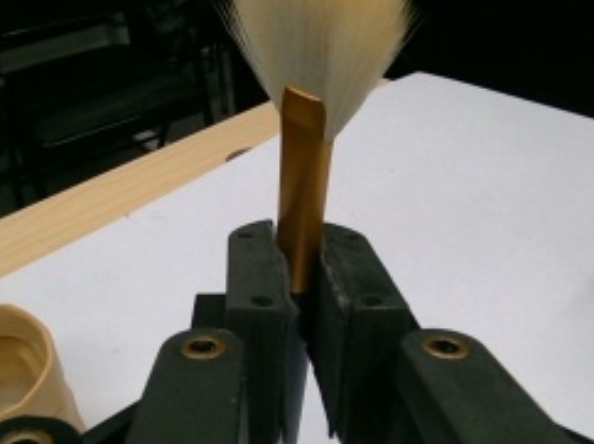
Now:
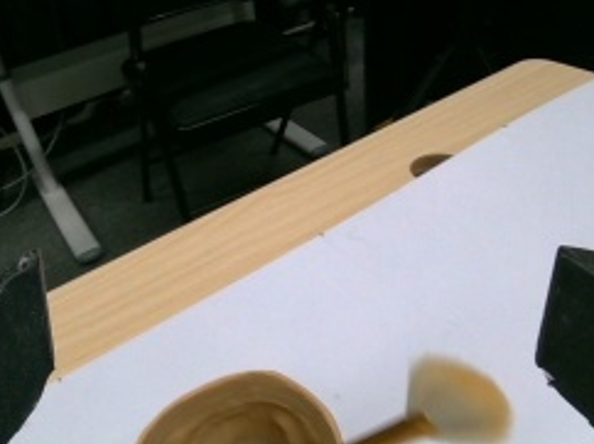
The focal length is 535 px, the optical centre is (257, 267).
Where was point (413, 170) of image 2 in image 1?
[226, 160]
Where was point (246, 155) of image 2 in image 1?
hidden
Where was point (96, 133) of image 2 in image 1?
out of view
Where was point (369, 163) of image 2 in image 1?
[189, 157]
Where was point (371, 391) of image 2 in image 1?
[148, 342]
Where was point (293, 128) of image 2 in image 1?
hidden
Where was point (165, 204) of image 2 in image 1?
hidden
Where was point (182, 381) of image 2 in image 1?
out of view
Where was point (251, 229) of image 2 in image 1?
[68, 217]
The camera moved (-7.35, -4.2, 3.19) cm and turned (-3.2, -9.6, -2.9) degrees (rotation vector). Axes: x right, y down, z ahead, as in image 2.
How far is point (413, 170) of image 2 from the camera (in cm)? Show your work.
In image 1: (226, 160)
Lens distortion: small
Corrected for the turn = (226, 160) rotated by (3.2, 9.6, 2.9) degrees = (322, 129)
Parallax in x = 322 - 413 = -91 px
Pixels from centre = 322 - 257 = 65 px
Depth = (focal length × move right - pixels from centre × move ahead) / parallax = (535 × (-7.35) - 65 × 3.19) / (-91) = (-3932.25 - 207.35) / (-91) = -4139.6 / (-91) = 45.5 cm
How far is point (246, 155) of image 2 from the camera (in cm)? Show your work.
In image 1: hidden, so can't triangulate
Depth by eye ≈ 165.3 cm
